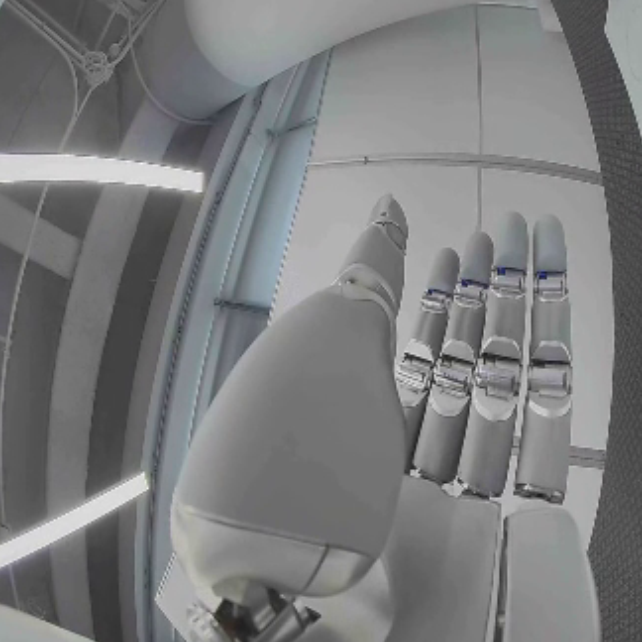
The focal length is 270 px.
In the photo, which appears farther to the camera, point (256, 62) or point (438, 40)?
point (256, 62)

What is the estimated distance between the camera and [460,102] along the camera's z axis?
0.890 meters

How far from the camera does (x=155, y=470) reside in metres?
1.533

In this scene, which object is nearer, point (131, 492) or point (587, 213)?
point (587, 213)

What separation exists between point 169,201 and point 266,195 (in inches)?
25.39

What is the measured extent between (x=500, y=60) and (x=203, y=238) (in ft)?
5.721

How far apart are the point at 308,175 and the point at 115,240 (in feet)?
4.037

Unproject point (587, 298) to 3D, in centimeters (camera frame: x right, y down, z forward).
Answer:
(81.1, -5.3, 56.4)

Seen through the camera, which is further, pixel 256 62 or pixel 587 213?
pixel 256 62

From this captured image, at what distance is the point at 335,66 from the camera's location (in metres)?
1.396

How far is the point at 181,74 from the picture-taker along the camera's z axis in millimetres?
1381

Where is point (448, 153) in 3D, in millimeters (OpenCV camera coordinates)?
(486, -528, 891)

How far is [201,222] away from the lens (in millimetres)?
1486

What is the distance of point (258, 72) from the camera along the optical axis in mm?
1525

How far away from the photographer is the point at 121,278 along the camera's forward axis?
1455 mm

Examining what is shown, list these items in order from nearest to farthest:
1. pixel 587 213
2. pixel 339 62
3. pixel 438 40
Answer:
pixel 587 213, pixel 438 40, pixel 339 62

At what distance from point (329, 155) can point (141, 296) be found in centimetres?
134.4

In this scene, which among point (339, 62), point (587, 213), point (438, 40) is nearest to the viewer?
point (587, 213)

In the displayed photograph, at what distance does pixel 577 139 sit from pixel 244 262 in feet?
5.800

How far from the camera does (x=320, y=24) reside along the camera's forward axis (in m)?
1.211

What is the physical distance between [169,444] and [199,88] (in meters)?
1.902

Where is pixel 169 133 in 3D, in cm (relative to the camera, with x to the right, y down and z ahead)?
(-108.2, -102.1, 156.7)

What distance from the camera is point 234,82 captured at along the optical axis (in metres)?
1.583
